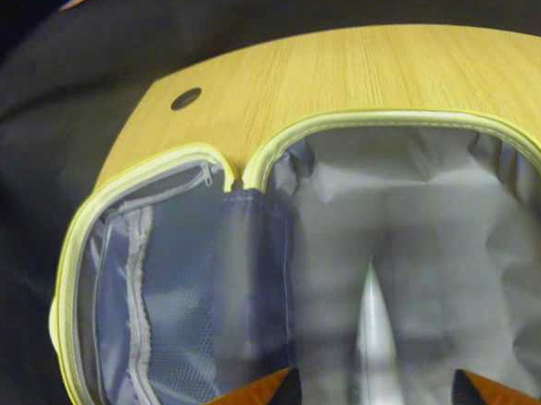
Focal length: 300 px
Prompt: Is the light wooden table at column 432, row 72 less than 10 cm out from the lens? Answer yes or no.
Response: no

Prompt: From the camera, how far is the point at column 157, row 211?
Response: ~29.3 cm

Prompt: Please compute the straight-line distance between the light wooden table at column 432, row 72 and the point at column 315, row 384.
Response: ~41.4 cm

Prompt: Do you think the point at column 322, row 42 or the point at column 315, row 384 is closer to the camera?
Response: the point at column 315, row 384

